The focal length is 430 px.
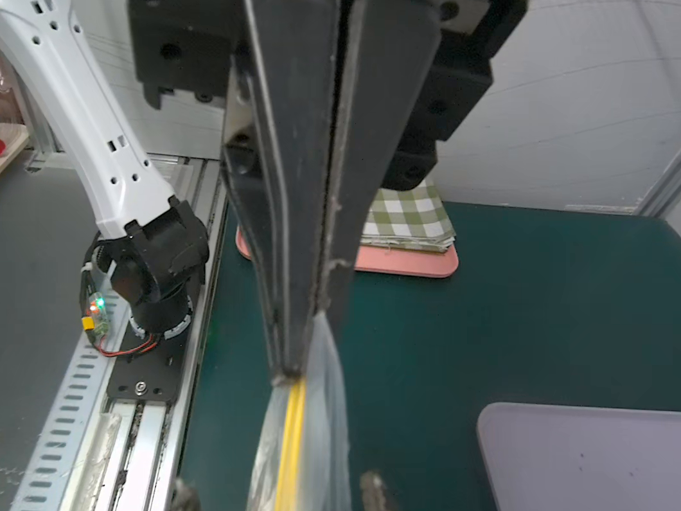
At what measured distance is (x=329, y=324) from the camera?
0.102 meters

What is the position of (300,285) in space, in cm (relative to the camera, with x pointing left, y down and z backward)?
(1.0, 0.6, -9.8)

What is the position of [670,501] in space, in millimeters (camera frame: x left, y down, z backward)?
(-315, 226, -469)

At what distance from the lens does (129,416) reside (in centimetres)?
40.0

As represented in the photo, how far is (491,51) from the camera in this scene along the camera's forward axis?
13.3cm

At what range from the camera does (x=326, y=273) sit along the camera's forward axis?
0.329 feet

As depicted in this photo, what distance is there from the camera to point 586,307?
0.643 metres

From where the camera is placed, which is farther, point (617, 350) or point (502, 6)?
point (617, 350)

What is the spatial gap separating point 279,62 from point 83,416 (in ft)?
1.376

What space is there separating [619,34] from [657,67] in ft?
0.276

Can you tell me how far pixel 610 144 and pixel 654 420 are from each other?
0.410 m

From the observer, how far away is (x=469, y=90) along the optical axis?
0.133 meters

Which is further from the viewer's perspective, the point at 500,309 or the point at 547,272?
the point at 547,272

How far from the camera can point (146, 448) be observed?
38.4 cm

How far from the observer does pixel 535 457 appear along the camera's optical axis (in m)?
0.468

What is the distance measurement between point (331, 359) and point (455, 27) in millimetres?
91

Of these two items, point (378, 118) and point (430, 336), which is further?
point (430, 336)

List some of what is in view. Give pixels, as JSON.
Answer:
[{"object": "yellow zip strip", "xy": [288, 459]}]
